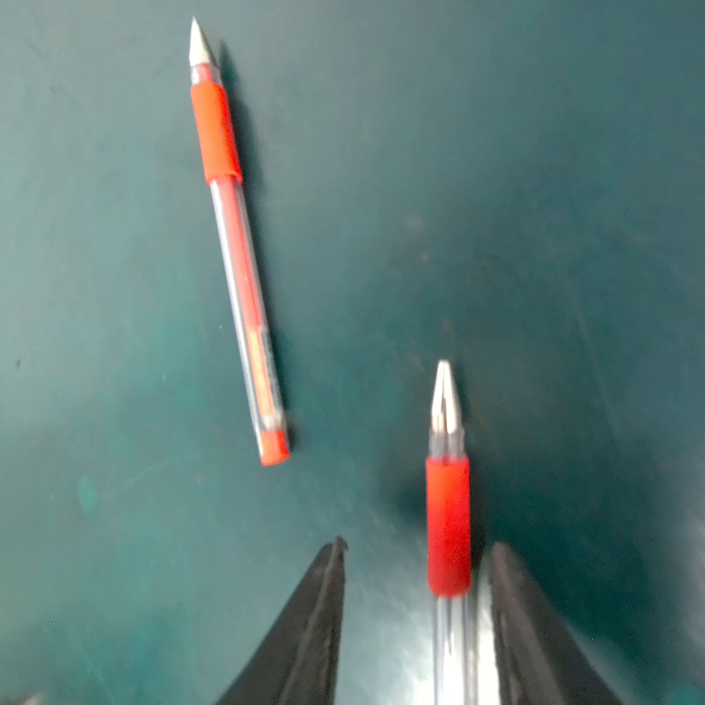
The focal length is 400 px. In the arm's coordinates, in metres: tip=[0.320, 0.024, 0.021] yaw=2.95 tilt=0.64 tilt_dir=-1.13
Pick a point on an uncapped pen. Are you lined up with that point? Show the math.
Uncapped pen: at (449, 525)
Where the gripper would land, going straight down: (422, 557)
Error right in the image ≈ 0.007 m
Error up in the image ≈ 0.010 m
Image right, in the arm's axes = (cos(yaw), sin(yaw)) = (cos(2.95), sin(2.95)) = (-0.982, 0.190)
Image up, in the arm's axes = (-sin(yaw), cos(yaw)) = (-0.190, -0.982)
Move = error right × image right + error up × image up = 0.007 × (-0.982, 0.190) + 0.010 × (-0.190, -0.982) = (-0.009, -0.008) m
New position = tip + move = (0.320, 0.024) + (-0.009, -0.008) = (0.311, 0.016) m
Length of the move = √((-0.009)² + (-0.008)²) = 0.012 m
Lined up (within 0.02 m)? 0.012 < 0.02, so yes
